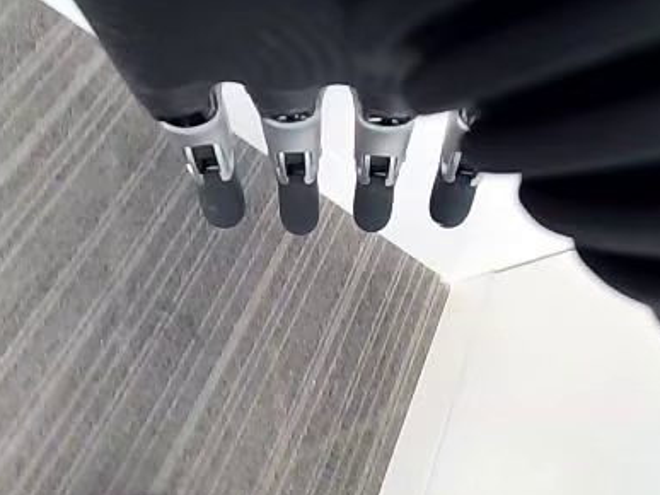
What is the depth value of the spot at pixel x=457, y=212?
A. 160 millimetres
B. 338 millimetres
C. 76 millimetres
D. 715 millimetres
A
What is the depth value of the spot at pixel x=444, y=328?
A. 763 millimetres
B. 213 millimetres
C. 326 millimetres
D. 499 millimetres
A
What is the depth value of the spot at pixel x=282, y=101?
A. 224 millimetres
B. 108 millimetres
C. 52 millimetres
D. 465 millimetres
B
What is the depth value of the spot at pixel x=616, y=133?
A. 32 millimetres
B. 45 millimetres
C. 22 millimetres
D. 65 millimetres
D
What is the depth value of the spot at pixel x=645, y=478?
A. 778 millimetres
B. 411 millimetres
B
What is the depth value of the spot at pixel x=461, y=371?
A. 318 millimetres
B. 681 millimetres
B
